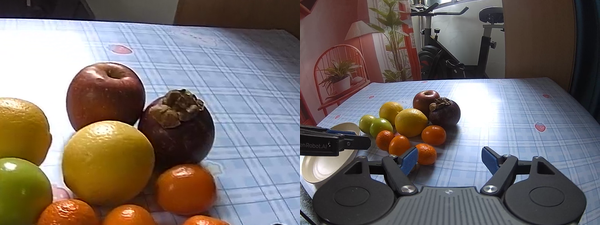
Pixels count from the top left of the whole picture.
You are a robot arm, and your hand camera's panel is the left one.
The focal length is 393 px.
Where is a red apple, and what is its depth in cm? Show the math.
Location: (104, 95)
Edges: (65, 98), (145, 92)
Apparent span = sqrt((145 - 65)**2 + (98 - 92)**2) = 80 px
Real span ~ 6.1 cm
Distance from the camera = focal length * real span / apparent span = 393 * 6.1 / 80 = 30.0 cm
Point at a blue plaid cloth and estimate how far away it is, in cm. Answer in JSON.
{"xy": [288, 126], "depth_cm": 38.2}
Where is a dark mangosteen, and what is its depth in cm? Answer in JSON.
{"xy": [176, 127], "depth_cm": 27.3}
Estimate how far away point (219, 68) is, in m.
0.458
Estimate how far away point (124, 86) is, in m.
0.288
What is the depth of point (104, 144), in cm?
24.2
